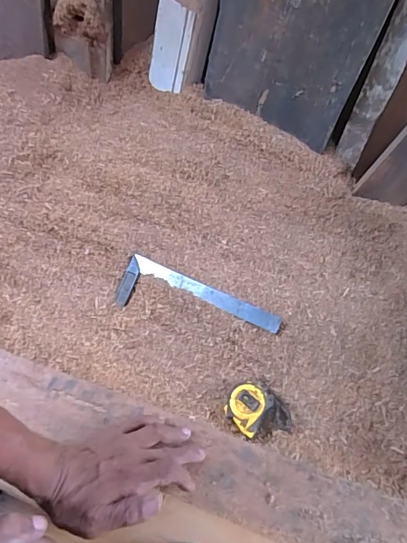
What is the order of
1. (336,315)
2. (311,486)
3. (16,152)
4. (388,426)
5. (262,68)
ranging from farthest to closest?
(16,152), (262,68), (336,315), (388,426), (311,486)

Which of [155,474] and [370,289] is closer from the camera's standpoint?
[155,474]

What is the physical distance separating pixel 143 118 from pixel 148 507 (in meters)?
0.771

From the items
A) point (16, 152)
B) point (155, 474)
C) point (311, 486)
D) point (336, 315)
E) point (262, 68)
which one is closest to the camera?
point (155, 474)

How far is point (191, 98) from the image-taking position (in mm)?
908

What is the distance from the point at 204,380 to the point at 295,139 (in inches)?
19.27

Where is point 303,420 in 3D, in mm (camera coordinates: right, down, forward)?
(154, 229, 662)

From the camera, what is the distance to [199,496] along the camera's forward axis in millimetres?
487

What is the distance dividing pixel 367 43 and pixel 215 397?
611 mm

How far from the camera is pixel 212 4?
0.789m

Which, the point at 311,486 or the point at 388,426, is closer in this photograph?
the point at 311,486

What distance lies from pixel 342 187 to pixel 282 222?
138 mm

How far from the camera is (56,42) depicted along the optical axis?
98.3cm

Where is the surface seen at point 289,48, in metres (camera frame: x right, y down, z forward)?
(0.150, -0.390, 0.752)

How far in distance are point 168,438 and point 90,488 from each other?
108 mm

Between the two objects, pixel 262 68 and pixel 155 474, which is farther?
pixel 262 68

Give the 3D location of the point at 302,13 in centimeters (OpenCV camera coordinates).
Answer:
(16.2, -42.1, 70.3)

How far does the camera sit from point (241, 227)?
0.824 m

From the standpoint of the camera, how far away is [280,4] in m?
0.713

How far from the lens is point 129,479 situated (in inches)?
16.71

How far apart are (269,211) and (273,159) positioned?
10.4 centimetres

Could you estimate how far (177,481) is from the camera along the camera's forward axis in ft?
1.450

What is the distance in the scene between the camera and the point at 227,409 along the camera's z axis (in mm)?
663
